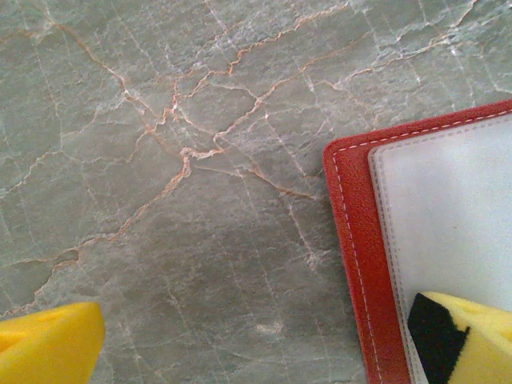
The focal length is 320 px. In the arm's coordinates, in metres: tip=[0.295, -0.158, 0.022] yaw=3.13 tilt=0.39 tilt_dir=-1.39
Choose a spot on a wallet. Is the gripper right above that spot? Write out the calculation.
Wallet: at (420, 190)
Going straight down, the gripper lands at: (259, 292)
Gap right in the picture ≈ 0.048 m
Gap up in the picture ≈ 0.035 m
Picture right, in the arm's axes = (cos(yaw), sin(yaw)) = (cos(3.13), sin(3.13)) = (-1.000, 0.012)
Picture up, in the arm's axes = (-sin(yaw), cos(yaw)) = (-0.012, -1.000)
Move = gap right * picture right + gap up * picture up = 0.048 * (-1.000, 0.012) + 0.035 * (-0.012, -1.000) = (-0.048, -0.034) m
Goal = tip + move = (0.295, -0.158) + (-0.048, -0.034) = (0.247, -0.192) m
Distance to move = sqrt((-0.048)^2 + (-0.034)^2) = 0.059 m
Lined up (within 0.02 m)? 0.059 >= 0.02, so no
